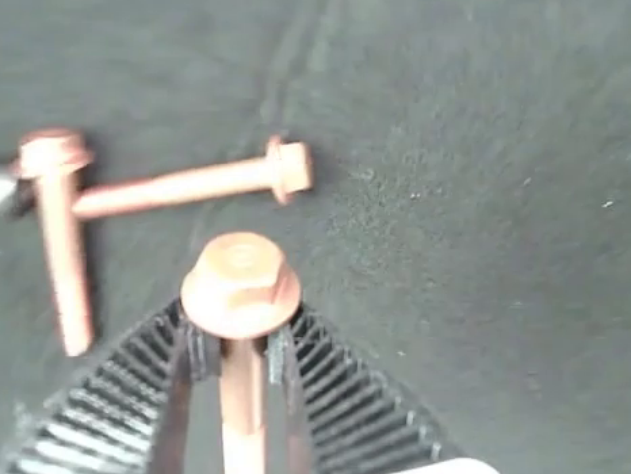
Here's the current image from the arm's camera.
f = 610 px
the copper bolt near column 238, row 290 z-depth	11.3cm
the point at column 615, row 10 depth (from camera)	17.1cm
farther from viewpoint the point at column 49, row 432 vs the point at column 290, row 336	The point at column 290, row 336
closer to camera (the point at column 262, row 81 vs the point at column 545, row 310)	The point at column 262, row 81
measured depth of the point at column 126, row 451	8.6cm
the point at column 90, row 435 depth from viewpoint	8.9cm
